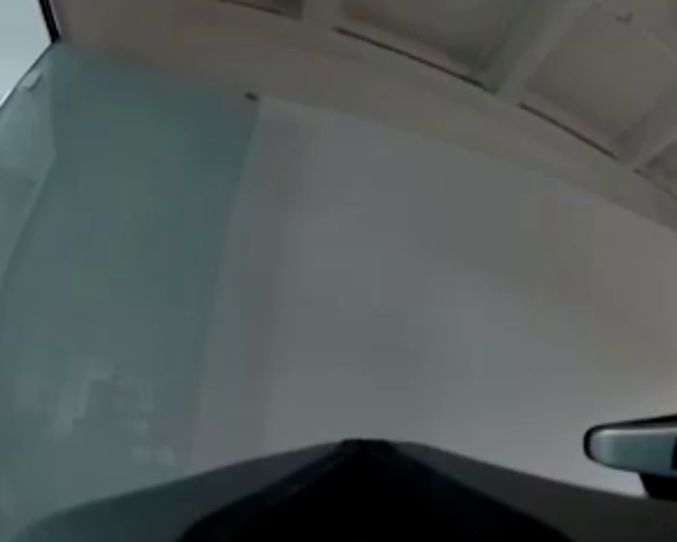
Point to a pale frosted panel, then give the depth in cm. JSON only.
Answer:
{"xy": [68, 328], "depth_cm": 84.2}

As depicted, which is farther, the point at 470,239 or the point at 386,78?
the point at 386,78

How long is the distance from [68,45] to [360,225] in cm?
142.1

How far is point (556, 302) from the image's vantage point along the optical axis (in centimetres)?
156.5

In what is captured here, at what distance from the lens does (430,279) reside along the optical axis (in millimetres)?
1410

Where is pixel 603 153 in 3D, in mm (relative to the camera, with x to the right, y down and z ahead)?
(2454, -1115, 2678)

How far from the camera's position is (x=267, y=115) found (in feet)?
4.940

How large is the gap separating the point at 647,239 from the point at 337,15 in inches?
111.24

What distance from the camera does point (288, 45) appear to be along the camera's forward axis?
209.2 cm

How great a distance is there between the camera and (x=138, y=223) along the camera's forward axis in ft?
3.328

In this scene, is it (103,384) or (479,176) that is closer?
(103,384)

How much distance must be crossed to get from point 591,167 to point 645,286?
4.044 ft

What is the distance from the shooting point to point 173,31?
1.896 meters

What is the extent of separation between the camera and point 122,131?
1083mm

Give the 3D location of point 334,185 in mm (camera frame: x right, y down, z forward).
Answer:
(-17, -358, 1455)

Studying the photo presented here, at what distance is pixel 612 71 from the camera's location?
2105 millimetres

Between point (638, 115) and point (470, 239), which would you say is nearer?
point (470, 239)

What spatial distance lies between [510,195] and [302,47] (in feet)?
5.361
